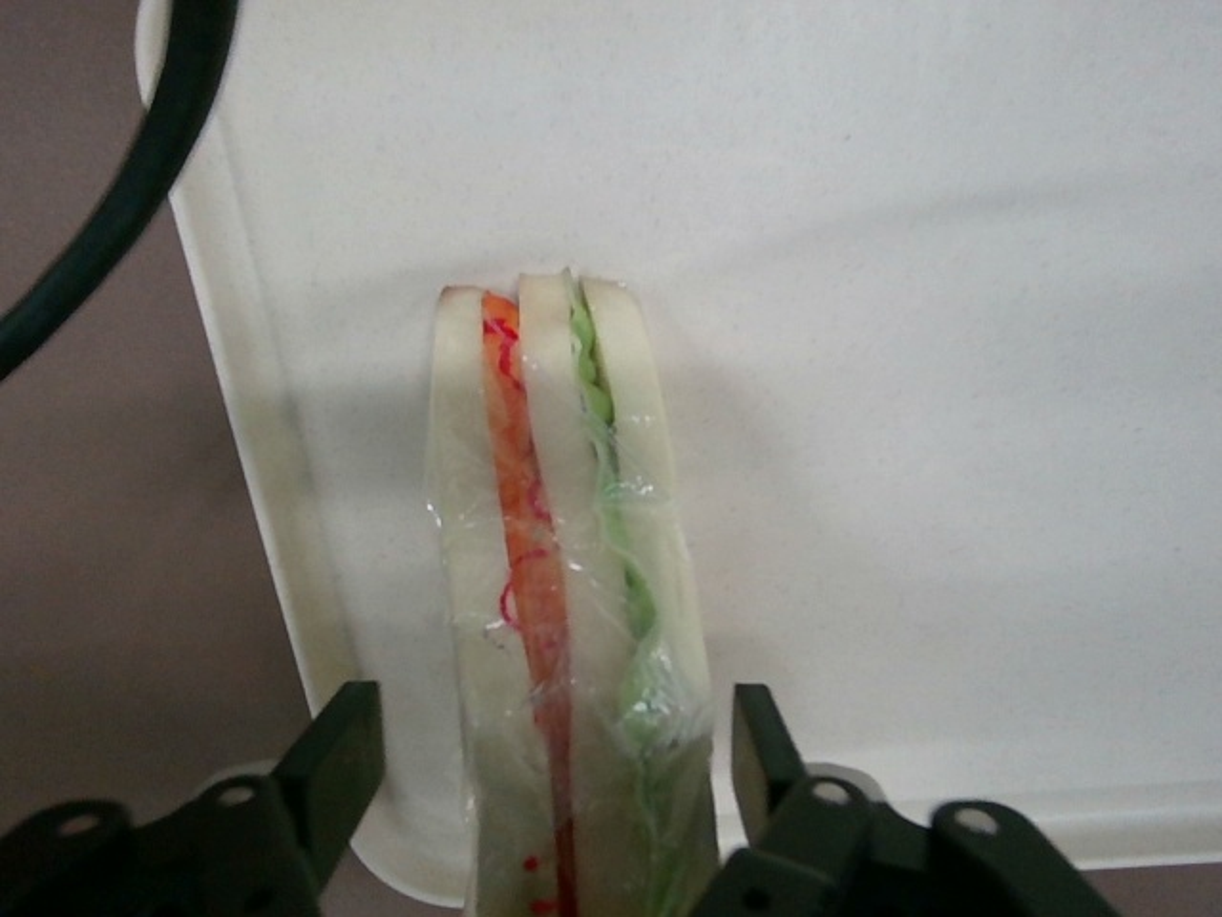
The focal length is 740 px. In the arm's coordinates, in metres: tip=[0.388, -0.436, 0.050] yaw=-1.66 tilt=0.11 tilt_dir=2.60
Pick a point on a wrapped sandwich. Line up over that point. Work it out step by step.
Wrapped sandwich: at (564, 614)
Spot straight below the gripper: (561, 705)
Offset right in the picture: about 0.003 m
Offset up in the picture: about 0.026 m
Picture right, in the arm's axes = (cos(yaw), sin(yaw)) = (cos(-1.66), sin(-1.66)) = (-0.089, -0.996)
Picture up, in the arm's axes = (-sin(yaw), cos(yaw)) = (0.996, -0.089)
Move = offset right * picture right + offset up * picture up = 0.003 * (-0.089, -0.996) + 0.026 * (0.996, -0.089) = (0.026, -0.005) m
Target = tip + move = (0.388, -0.436) + (0.026, -0.005) = (0.414, -0.441) m
Length of the move = sqrt(0.026^2 + (-0.005)^2) = 0.026 m
Lined up before moving (within 0.02 m)? 0.026 >= 0.02, so no
